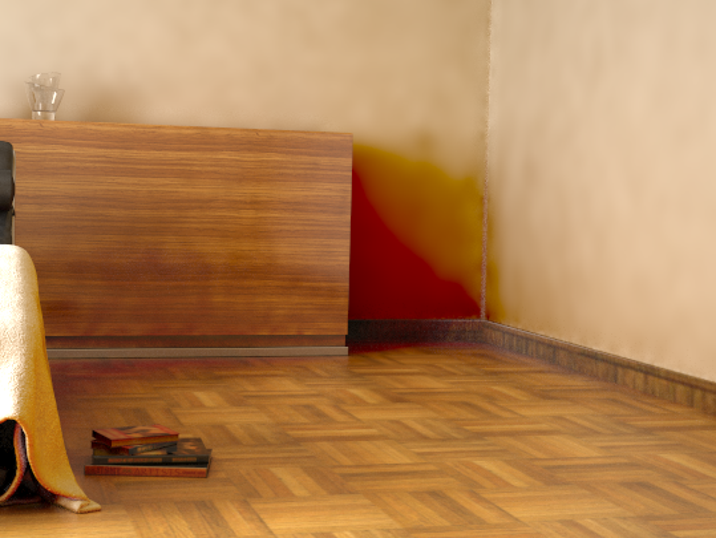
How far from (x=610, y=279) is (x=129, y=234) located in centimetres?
181

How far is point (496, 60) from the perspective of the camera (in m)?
5.29

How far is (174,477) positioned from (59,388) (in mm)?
1215

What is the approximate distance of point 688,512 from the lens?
260cm

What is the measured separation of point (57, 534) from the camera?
2.24 meters

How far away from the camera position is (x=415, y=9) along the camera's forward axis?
5.22 m

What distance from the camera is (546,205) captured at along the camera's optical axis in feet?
15.9

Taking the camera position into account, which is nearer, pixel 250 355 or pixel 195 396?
pixel 195 396

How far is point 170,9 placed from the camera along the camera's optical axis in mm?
4877

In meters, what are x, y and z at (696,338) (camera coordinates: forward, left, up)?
(3.87, -1.09, -0.22)

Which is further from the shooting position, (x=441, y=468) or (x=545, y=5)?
(x=545, y=5)

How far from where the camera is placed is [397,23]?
205 inches

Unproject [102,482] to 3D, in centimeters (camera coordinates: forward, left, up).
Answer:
(263, 57, -47)

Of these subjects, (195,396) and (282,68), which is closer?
(195,396)

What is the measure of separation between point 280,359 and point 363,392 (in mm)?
759

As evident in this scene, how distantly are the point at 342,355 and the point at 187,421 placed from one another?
150cm

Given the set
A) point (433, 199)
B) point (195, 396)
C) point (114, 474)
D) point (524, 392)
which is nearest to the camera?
point (114, 474)

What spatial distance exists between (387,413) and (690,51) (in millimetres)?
1556

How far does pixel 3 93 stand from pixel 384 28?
1.68 metres

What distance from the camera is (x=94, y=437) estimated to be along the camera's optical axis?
2800mm

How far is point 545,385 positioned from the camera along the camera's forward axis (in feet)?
13.8

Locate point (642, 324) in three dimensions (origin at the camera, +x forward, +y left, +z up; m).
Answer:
(4.17, -0.99, -0.19)

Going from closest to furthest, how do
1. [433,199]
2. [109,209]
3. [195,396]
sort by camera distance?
[195,396], [109,209], [433,199]
